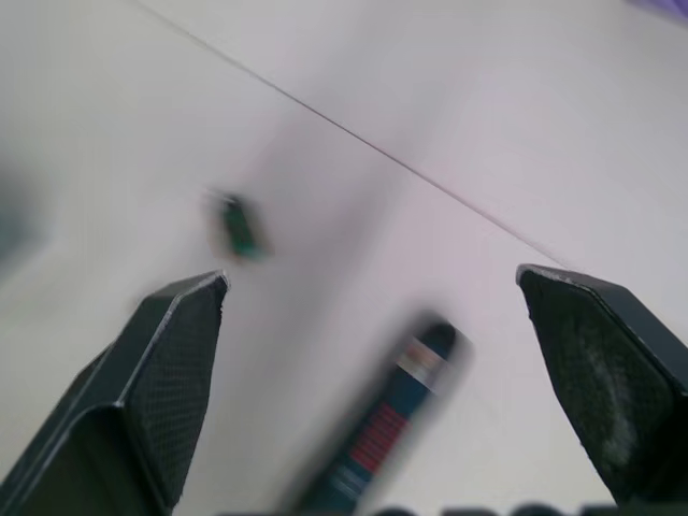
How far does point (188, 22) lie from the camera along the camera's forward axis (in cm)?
31.4

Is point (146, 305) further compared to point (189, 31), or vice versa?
point (189, 31)

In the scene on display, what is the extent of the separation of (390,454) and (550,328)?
0.150 meters

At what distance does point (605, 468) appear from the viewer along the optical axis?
0.230 ft

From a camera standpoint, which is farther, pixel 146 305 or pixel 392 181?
pixel 392 181

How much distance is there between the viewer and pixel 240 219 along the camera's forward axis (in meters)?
0.260

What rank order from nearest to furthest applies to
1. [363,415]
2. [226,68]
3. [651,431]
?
[651,431] → [363,415] → [226,68]

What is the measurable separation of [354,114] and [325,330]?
0.159m

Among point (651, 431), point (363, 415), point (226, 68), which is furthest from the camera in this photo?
point (226, 68)

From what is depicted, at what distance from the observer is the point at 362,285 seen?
0.253 meters

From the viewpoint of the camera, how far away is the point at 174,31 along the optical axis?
0.311m

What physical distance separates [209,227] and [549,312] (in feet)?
0.694

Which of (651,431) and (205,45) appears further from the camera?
(205,45)

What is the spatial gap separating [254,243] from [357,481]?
142 mm

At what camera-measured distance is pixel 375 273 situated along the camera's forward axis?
25.7 centimetres

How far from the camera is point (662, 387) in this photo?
59 millimetres

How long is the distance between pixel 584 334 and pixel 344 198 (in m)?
0.212

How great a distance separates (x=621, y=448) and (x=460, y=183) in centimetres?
24.6

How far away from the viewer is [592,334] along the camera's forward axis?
7.3 cm

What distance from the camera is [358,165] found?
28.8 cm

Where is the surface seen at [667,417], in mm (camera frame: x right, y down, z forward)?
(45, 23, 58)

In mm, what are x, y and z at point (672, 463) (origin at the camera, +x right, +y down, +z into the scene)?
(46, 29, 58)

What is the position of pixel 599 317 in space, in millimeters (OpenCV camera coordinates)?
(44, 11, 71)
